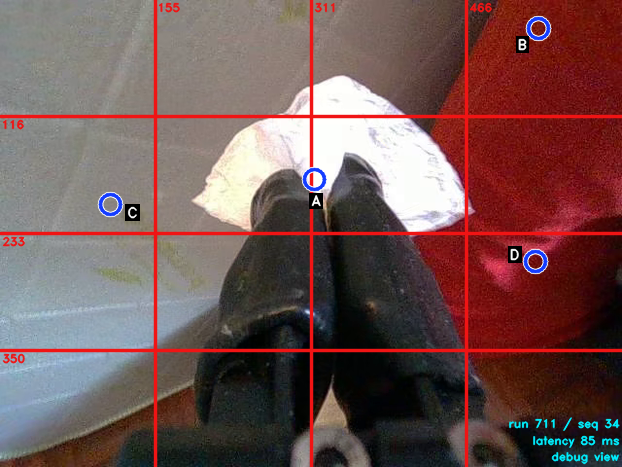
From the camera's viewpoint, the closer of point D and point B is point B.
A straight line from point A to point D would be 304 millimeters long.
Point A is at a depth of 84 millimeters.
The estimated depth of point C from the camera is 250 millimeters.
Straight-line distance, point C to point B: 259 millimeters.
